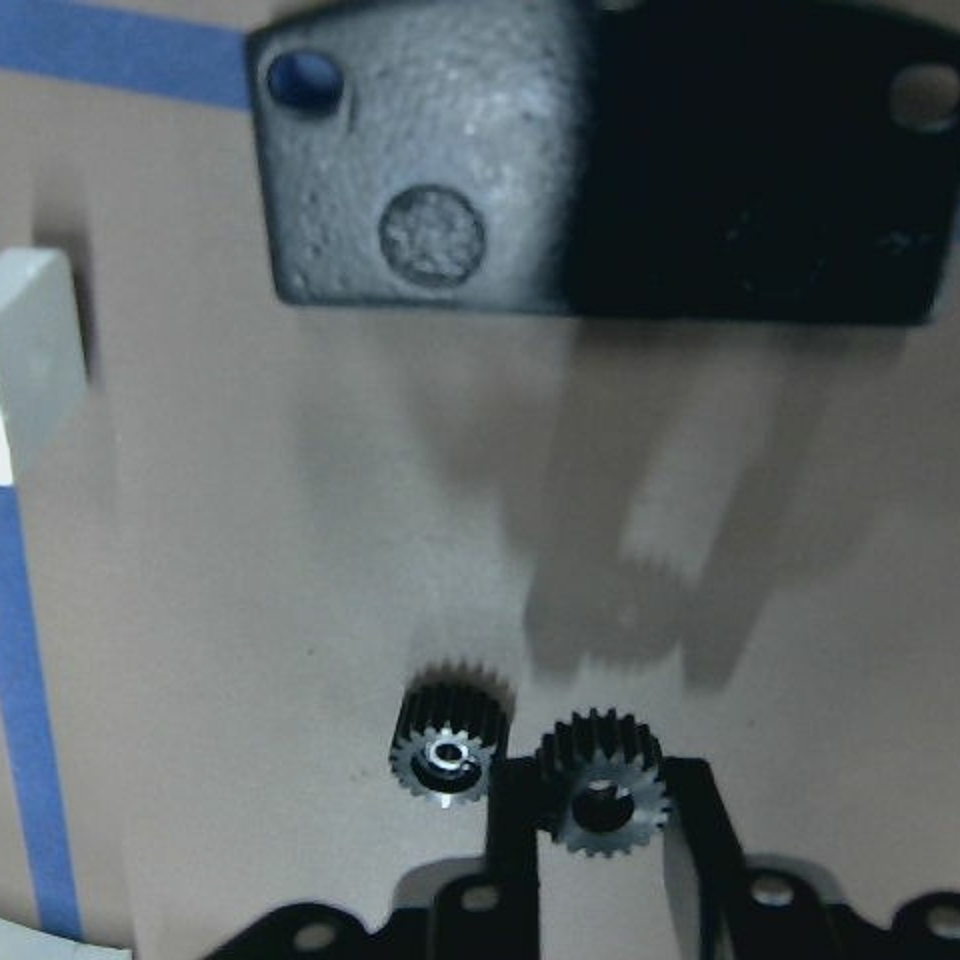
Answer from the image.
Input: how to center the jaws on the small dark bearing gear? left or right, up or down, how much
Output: 0.001 m to the left / 0.007 m up.
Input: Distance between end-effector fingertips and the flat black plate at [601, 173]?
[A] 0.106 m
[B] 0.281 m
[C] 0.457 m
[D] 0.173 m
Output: [A]
